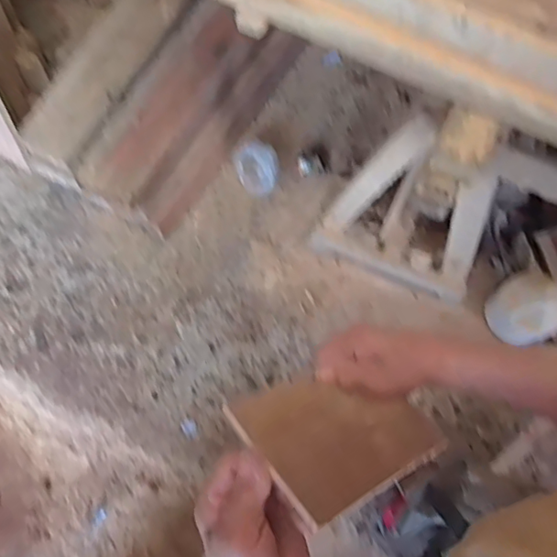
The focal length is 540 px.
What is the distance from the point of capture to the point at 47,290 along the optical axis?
58.87 inches

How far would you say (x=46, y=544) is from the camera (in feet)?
4.671

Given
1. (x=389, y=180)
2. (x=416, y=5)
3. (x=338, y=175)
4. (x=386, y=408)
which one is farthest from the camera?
(x=338, y=175)

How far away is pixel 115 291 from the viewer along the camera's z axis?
148.6 cm

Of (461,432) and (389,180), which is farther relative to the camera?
(461,432)

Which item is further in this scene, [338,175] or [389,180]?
[338,175]

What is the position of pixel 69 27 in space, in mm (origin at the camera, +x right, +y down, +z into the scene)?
(-670, -805, 1715)

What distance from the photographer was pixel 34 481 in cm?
147.8

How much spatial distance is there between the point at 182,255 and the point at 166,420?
1.499ft

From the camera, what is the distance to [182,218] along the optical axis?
1.549 m

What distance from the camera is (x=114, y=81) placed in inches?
50.91

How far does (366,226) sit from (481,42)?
925 millimetres

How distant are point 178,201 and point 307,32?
93.7cm

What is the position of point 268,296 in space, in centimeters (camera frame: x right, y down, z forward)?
(-2.7, 5.0, 149.8)

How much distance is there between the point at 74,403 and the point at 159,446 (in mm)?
259

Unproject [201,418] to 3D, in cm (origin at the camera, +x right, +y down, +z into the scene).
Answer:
(-20.2, 36.5, 139.9)

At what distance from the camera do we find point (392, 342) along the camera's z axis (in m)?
0.502

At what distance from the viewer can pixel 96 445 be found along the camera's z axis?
4.706ft

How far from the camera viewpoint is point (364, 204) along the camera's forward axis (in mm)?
1131

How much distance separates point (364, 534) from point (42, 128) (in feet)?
4.144

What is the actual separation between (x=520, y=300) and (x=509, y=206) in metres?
0.323

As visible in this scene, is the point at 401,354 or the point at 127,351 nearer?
the point at 401,354

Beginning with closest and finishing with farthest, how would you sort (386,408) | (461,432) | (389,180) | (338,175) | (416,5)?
(386,408), (416,5), (389,180), (461,432), (338,175)
